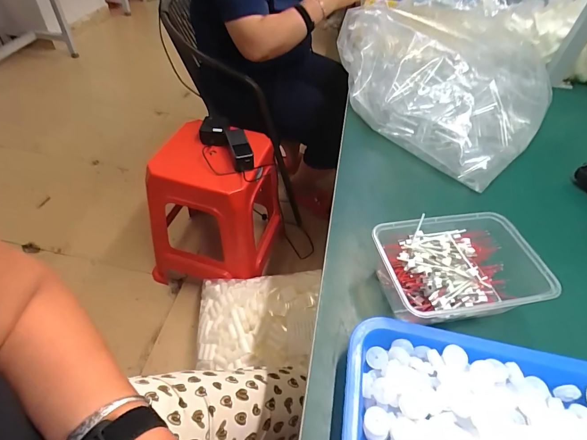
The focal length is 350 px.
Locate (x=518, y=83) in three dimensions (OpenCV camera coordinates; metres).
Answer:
(0.429, -0.261, 0.701)

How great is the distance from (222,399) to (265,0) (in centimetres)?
94.9

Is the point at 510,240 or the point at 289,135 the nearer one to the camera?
the point at 510,240

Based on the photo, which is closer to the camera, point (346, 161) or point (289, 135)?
point (346, 161)

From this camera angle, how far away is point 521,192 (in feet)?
1.862

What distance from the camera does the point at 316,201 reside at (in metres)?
1.527

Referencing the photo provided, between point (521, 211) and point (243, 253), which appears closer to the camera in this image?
point (521, 211)

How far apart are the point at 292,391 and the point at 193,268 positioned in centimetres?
65.7

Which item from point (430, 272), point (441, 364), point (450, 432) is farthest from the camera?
point (430, 272)

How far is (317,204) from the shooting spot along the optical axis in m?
1.531

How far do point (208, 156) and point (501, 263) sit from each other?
2.567 ft

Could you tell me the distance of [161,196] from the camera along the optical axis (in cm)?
94.8

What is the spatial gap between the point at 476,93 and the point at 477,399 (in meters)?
0.492

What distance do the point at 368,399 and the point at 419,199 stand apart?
32.8 centimetres

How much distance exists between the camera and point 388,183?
0.568m

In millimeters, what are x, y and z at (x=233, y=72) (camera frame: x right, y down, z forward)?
(-187, -456, 1077)

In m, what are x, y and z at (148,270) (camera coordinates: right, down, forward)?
(-0.521, 0.179, 1.227)

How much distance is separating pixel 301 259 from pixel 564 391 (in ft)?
3.251

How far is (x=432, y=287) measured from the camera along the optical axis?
0.389 m

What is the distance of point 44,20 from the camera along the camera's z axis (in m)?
2.106

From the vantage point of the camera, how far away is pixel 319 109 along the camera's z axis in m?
1.133

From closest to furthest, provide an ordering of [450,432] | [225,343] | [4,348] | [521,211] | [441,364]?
[4,348] < [450,432] < [441,364] < [521,211] < [225,343]

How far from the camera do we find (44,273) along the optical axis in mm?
299
